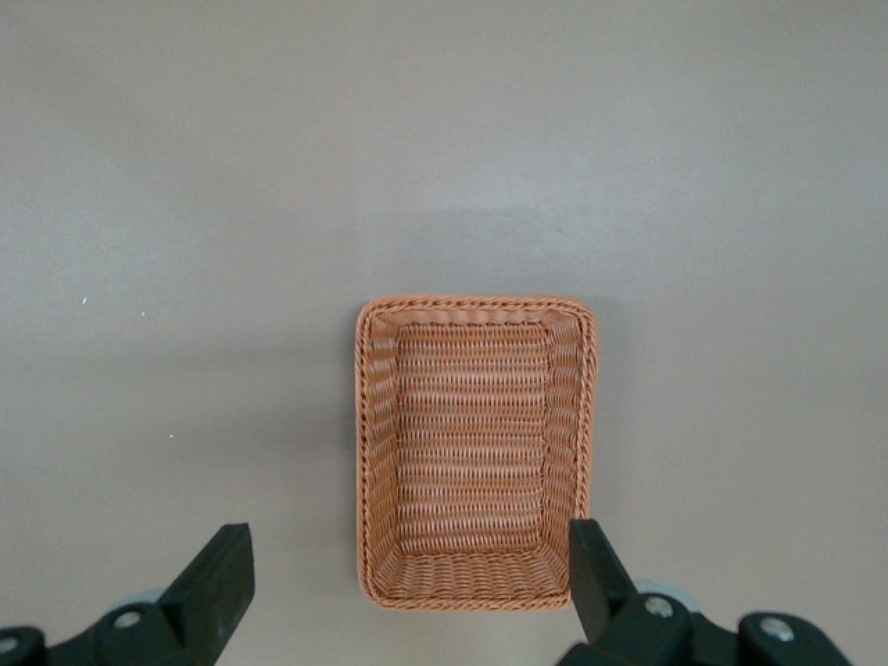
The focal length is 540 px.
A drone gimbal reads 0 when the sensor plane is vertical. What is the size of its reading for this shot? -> 83 degrees
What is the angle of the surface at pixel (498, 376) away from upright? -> 90 degrees
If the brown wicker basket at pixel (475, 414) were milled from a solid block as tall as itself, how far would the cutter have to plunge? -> 5.7 cm
